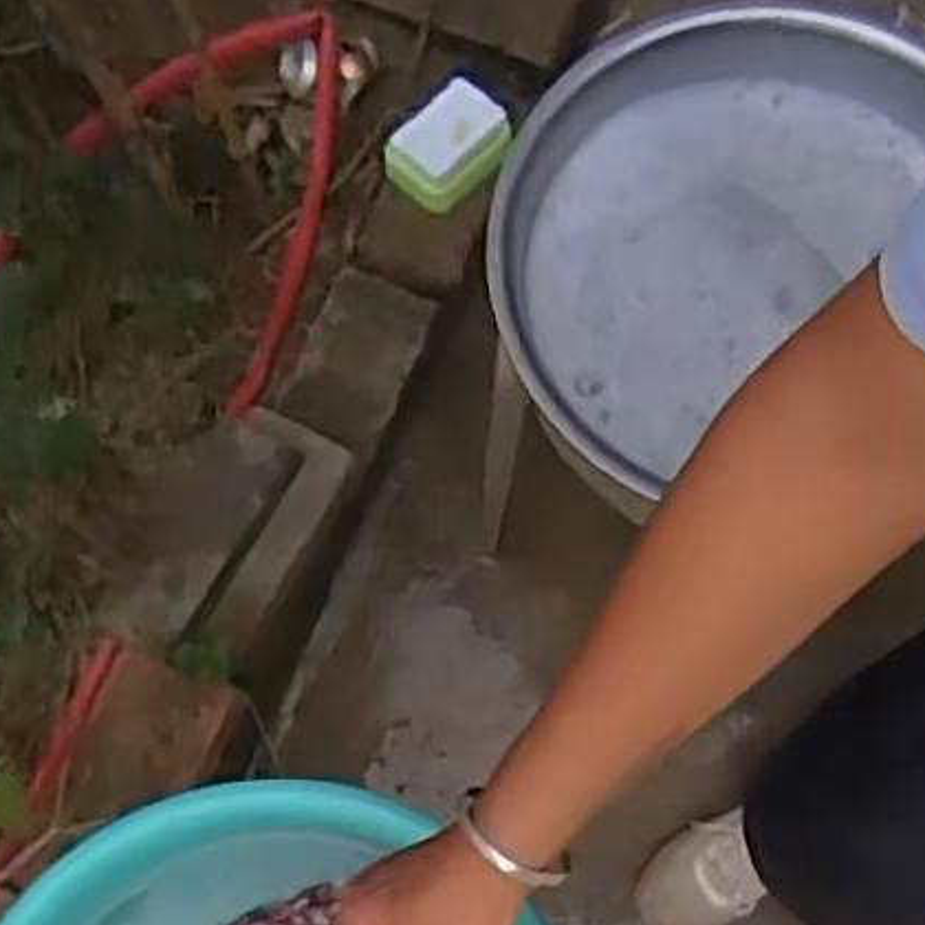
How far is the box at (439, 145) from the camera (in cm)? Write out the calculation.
Endpoints: (399, 193), (499, 101)
Real span ≈ 13.5 cm
Span in pixels = √((499 - 399)² + (193 - 101)²) = 136 px
Focal length ≈ 1320 px
Depth = focal length × real span / span in pixels = 1320 × 13.5 / 136 = 131.0 cm
